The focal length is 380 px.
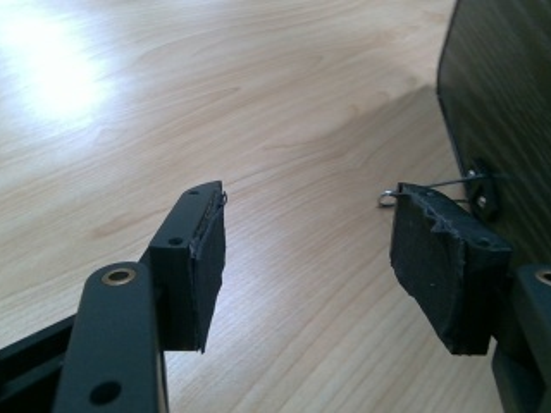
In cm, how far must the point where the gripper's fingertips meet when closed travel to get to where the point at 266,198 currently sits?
11.4

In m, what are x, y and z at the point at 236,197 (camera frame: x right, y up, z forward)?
(-0.023, 0.006, 0.220)

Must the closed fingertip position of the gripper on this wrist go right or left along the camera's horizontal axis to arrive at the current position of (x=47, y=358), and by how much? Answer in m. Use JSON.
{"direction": "left", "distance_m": 0.049}

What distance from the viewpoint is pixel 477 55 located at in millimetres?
258

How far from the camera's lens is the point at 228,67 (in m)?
0.290

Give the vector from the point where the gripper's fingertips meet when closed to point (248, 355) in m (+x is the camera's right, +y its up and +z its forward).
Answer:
(-0.021, -0.066, 0.058)

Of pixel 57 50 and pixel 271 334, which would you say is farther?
pixel 57 50

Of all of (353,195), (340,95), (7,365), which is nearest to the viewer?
(7,365)

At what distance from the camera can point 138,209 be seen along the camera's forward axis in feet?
0.654

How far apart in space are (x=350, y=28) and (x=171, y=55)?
0.632ft

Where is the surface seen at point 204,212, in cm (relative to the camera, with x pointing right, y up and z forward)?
(-1.7, -0.1, 9.1)

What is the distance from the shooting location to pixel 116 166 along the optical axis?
0.212m

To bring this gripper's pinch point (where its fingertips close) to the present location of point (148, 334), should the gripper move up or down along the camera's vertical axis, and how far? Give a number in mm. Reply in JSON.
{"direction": "down", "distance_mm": 18}

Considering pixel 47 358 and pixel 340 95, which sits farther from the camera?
pixel 340 95

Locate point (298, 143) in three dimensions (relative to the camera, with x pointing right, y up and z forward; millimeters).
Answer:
(16, 43, 259)

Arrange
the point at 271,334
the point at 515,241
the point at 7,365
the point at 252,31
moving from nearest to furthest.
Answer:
the point at 7,365 < the point at 271,334 < the point at 515,241 < the point at 252,31

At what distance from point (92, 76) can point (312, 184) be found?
0.541 feet

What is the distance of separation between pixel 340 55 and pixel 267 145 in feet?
0.481

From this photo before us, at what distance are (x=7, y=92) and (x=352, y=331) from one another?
0.244m

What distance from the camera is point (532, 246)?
0.193m

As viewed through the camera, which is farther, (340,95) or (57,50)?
(340,95)

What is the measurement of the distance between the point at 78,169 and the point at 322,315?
154mm

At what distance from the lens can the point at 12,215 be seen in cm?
18.0

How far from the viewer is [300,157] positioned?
251mm

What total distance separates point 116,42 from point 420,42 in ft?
1.000

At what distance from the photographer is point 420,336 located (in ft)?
0.641

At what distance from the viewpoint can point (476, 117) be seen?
0.260 meters
